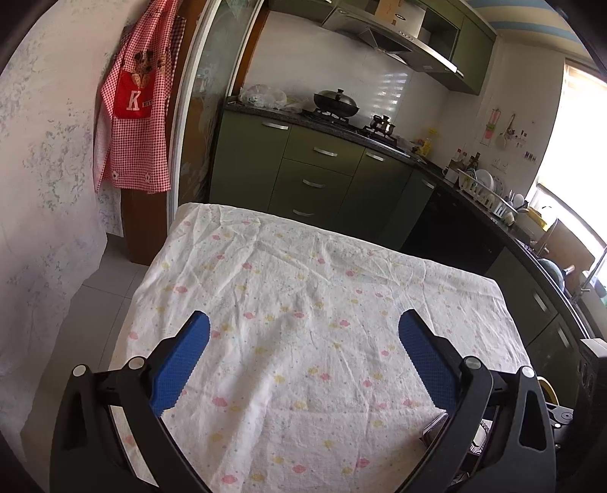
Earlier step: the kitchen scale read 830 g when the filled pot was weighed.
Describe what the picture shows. A two-fingered gripper is held over a table with a patterned cloth in a kitchen with cabinets, a stove with cookware on it and an apron hanging at the left.
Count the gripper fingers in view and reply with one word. Two
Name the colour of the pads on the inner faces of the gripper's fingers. Blue
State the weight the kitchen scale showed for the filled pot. The kitchen scale showed 830 g for the filled pot.
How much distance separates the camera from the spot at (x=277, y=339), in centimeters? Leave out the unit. 19
